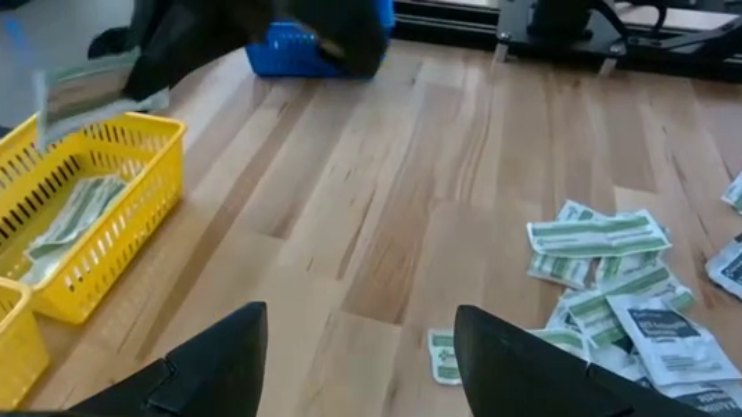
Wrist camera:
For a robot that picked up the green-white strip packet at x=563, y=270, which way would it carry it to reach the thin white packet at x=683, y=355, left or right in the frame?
Right
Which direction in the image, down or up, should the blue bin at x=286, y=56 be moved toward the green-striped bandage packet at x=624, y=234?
Down
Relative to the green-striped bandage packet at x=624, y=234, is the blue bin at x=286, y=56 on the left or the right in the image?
Left
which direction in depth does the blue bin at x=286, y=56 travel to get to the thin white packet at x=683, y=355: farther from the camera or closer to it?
Closer
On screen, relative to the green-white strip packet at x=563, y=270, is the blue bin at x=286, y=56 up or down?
Up
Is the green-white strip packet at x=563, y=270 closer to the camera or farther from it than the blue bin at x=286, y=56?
Closer
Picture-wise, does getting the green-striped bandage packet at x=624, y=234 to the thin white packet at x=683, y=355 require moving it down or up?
Down
